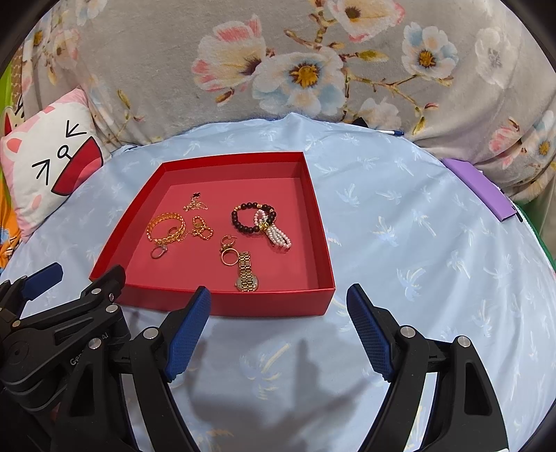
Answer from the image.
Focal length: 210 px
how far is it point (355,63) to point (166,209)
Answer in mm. 489 mm
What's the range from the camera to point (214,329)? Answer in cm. 17.8 cm
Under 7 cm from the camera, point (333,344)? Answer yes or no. no
